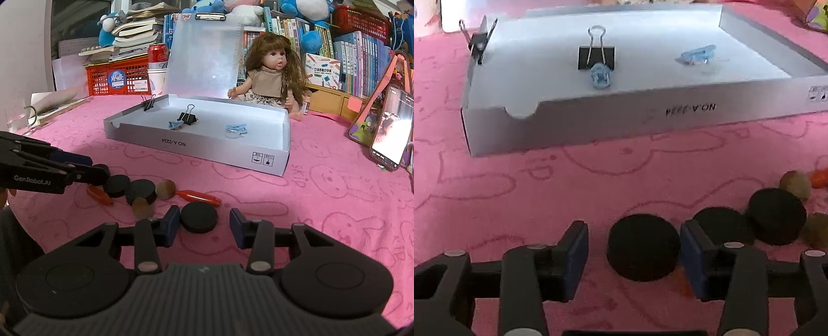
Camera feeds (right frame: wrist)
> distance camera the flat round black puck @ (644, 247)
~166mm.
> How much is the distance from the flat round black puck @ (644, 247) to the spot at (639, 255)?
~4mm.
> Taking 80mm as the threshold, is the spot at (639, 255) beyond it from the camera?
Yes.
